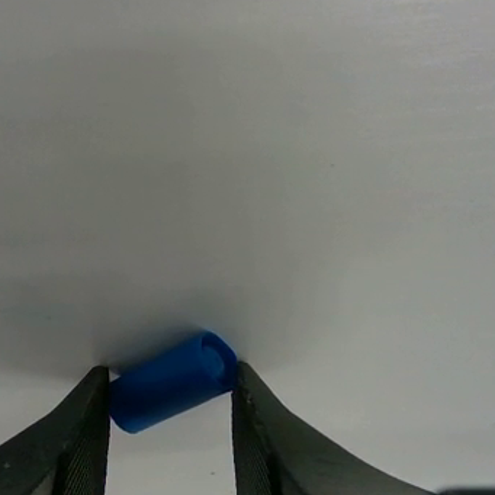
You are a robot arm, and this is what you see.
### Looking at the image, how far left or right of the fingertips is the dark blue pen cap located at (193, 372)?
right 0.006 meters

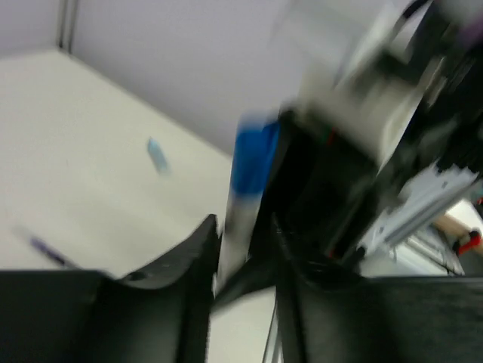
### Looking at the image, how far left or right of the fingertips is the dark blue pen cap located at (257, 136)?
right 0.006 meters

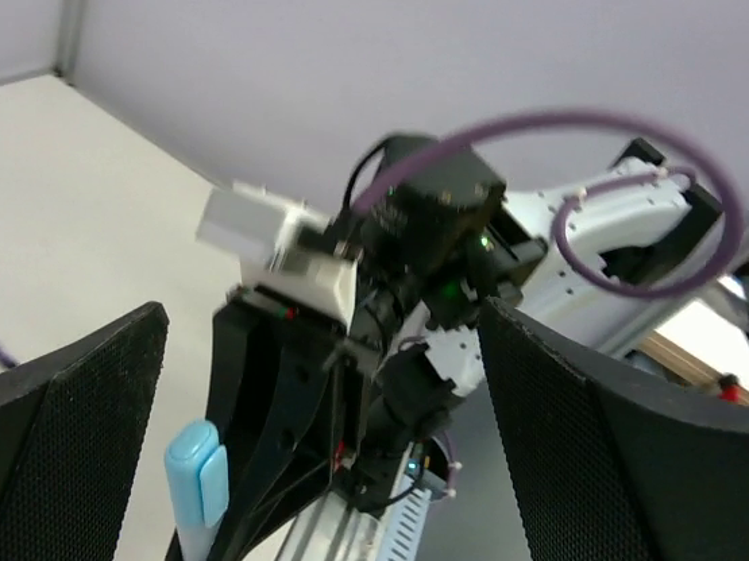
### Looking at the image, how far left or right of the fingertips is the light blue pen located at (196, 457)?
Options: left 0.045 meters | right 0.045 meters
left 0.045 meters

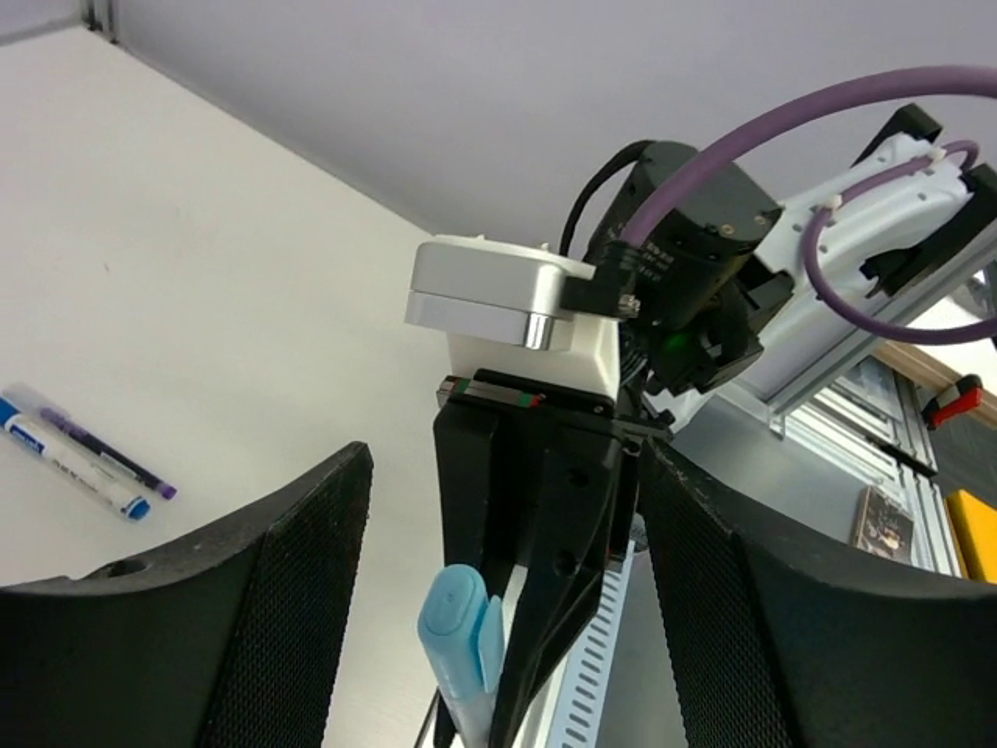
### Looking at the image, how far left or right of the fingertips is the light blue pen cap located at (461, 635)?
left 0.010 meters

